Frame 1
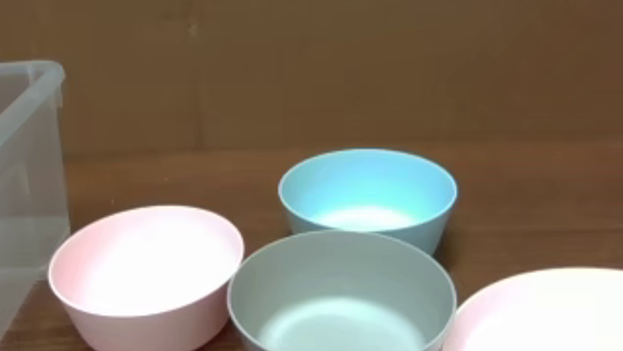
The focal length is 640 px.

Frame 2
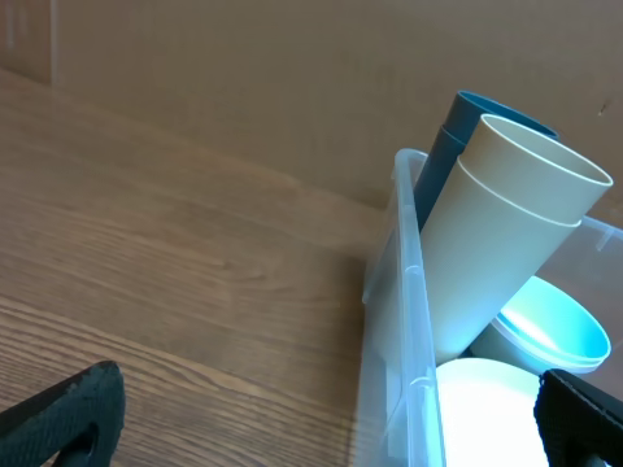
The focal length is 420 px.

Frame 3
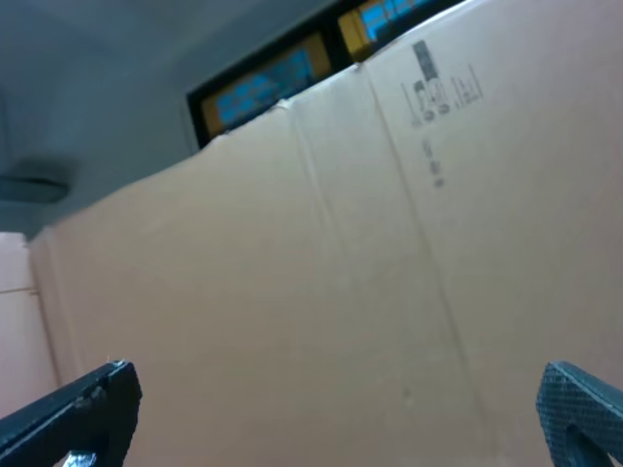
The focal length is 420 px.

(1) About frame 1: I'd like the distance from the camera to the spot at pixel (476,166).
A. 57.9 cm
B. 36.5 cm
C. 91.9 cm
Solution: A.
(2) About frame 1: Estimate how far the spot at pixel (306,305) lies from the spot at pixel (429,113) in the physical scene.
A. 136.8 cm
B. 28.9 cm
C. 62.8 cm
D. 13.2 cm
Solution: B.
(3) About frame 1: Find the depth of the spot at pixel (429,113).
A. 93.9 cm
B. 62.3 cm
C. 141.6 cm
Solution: B.
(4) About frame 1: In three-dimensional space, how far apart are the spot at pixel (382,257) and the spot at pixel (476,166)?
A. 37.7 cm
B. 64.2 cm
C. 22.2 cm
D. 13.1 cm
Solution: C.
